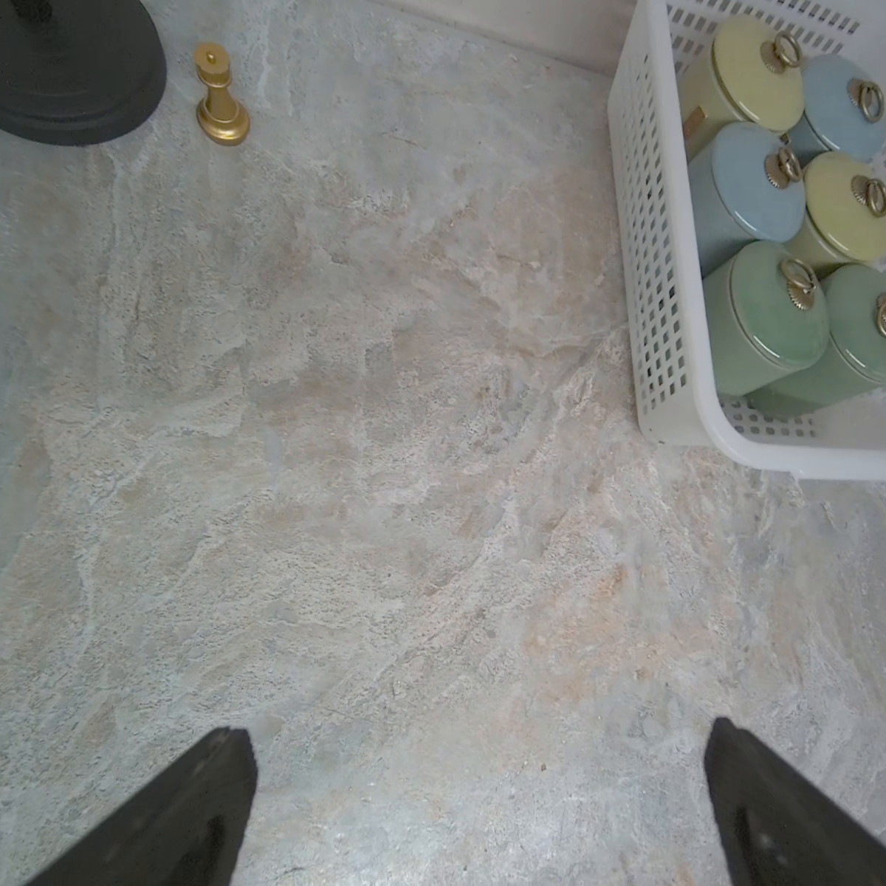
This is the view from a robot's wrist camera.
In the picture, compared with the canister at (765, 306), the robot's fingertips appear lower.
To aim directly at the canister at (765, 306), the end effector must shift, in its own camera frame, up.
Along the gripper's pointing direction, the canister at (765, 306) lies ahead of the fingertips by 24.5 cm.
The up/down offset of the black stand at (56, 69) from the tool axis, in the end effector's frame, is 14.4 cm up.
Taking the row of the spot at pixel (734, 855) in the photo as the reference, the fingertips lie above it.
